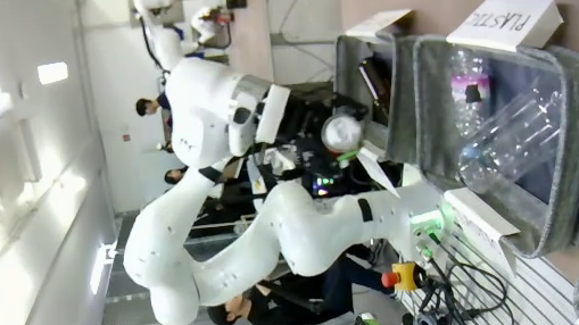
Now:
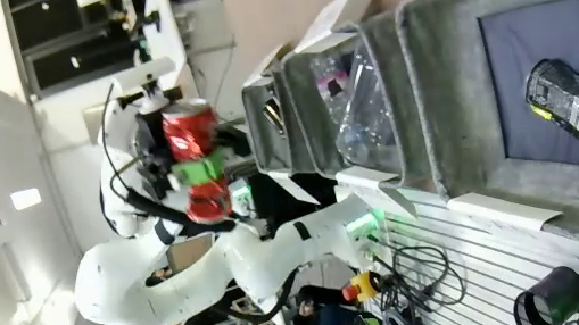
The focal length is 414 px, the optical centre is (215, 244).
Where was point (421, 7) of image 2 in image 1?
out of view
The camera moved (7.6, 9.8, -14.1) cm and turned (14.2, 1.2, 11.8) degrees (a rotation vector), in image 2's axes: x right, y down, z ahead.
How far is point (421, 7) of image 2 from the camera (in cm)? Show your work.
Same point in image 1: out of view, so can't triangulate
Depth ≈ 32.9 cm
